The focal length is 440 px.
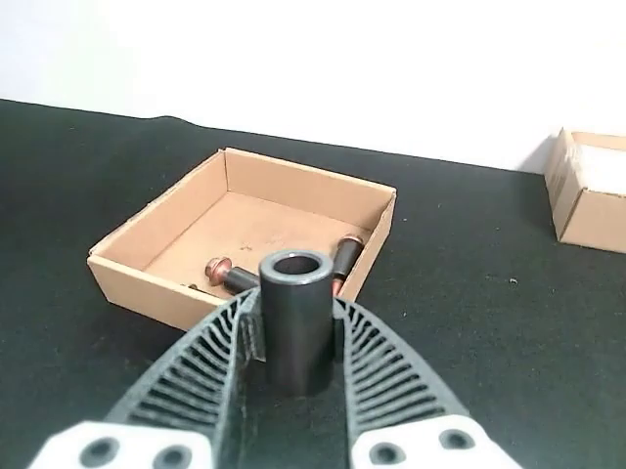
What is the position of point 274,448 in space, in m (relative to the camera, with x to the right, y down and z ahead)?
(-0.025, 0.110, 0.226)

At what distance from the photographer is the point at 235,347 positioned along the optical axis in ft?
0.337

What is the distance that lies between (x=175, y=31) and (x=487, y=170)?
1.143 ft

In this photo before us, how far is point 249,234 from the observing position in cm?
35.9

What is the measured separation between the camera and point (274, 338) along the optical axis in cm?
11.4

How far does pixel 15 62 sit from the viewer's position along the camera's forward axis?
52.3 cm

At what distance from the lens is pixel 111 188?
1.356ft

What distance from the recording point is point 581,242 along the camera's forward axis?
35.8 centimetres

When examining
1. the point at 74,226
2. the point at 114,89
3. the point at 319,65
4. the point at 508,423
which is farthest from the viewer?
the point at 114,89

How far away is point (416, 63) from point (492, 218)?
0.527 feet

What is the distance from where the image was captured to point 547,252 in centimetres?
35.5

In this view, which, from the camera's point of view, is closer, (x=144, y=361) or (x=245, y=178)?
(x=144, y=361)

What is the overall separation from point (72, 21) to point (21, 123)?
0.137m

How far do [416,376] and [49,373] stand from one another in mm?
248

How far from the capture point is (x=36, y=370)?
25.9 centimetres

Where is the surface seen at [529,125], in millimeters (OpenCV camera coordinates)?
(198, -105, 425)

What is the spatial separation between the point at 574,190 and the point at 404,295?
0.160m

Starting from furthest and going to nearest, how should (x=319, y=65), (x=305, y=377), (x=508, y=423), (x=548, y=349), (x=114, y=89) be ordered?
(x=114, y=89)
(x=319, y=65)
(x=548, y=349)
(x=508, y=423)
(x=305, y=377)

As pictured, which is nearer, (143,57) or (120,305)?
(120,305)

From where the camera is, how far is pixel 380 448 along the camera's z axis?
75 mm

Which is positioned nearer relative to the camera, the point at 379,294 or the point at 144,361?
the point at 144,361

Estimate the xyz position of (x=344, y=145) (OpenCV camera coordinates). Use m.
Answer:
(0.024, -0.099, 0.486)
